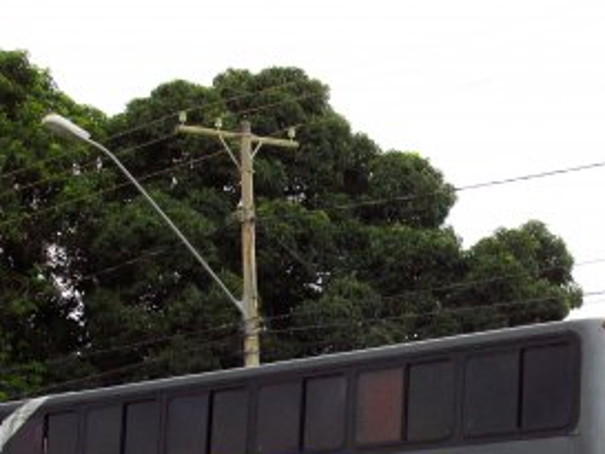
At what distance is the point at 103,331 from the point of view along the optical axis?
4063cm

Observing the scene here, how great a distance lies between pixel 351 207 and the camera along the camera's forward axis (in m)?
42.1

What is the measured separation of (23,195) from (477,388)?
24.0 meters

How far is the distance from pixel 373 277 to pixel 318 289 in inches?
45.9

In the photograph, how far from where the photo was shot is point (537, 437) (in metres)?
19.3

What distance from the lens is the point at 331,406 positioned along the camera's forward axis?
21254mm

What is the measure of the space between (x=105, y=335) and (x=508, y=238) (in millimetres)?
8812

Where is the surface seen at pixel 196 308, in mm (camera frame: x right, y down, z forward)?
(-2101, 1619, 39171)

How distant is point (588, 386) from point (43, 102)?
86.1 feet

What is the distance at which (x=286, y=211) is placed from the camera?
133ft

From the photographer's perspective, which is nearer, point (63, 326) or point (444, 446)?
point (444, 446)

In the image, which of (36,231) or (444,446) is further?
(36,231)

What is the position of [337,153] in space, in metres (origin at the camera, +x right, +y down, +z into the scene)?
(0.76, -1.56, 42.42)

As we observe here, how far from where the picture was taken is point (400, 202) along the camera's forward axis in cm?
4295

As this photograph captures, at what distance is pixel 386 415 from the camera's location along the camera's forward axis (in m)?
20.7

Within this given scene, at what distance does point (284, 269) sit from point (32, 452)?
53.8 feet

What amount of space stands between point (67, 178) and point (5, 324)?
3343 millimetres

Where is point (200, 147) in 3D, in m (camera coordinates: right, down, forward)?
(-2.12, -1.65, 41.41)

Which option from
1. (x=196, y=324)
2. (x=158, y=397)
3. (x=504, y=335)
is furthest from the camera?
(x=196, y=324)

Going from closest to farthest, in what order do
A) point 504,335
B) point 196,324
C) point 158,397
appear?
point 504,335, point 158,397, point 196,324

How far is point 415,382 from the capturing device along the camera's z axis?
2047cm

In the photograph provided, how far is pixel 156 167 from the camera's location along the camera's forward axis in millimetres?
41897
